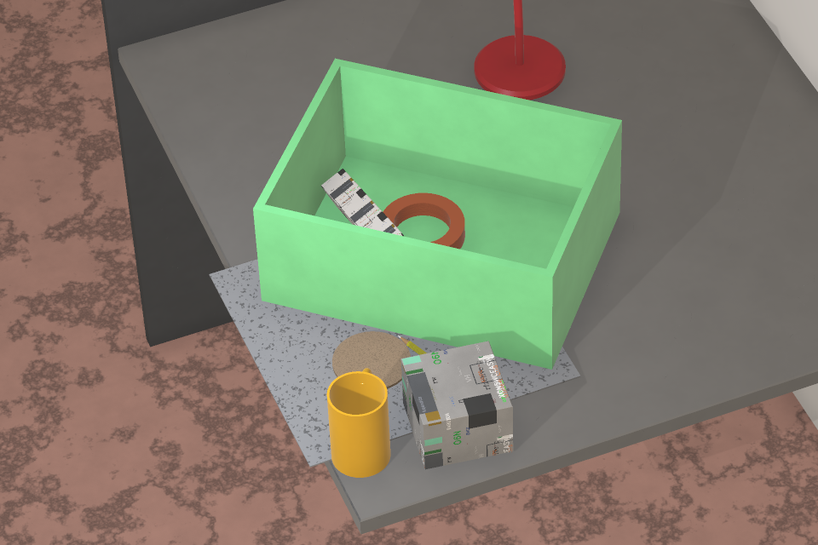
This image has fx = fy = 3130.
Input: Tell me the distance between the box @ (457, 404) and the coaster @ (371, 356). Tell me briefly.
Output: 0.21 metres or so.
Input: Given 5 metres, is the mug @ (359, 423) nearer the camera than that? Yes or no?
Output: Yes.
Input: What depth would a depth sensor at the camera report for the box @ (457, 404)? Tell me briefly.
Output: Close to 3.86 metres.
